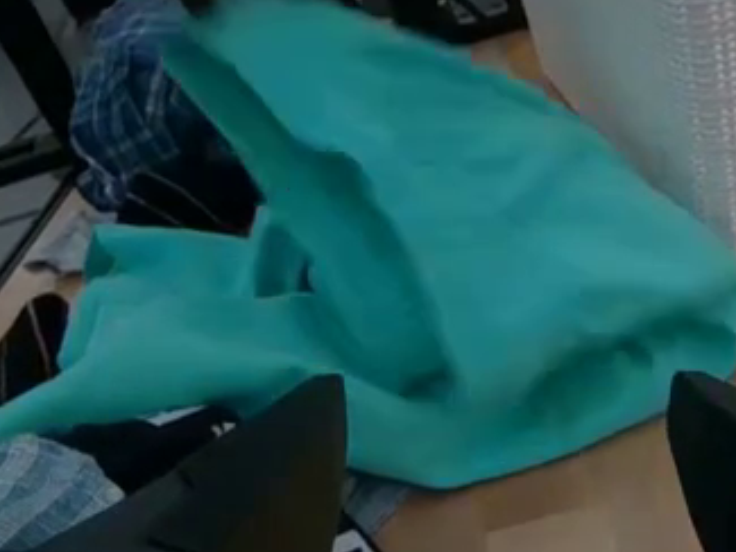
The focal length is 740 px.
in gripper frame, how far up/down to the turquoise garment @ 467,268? 0.04 m down
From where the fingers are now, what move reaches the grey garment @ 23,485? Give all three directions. 0.12 m left, 0.07 m down, 0.07 m forward
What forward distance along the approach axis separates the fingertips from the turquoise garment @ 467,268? 0.16 m
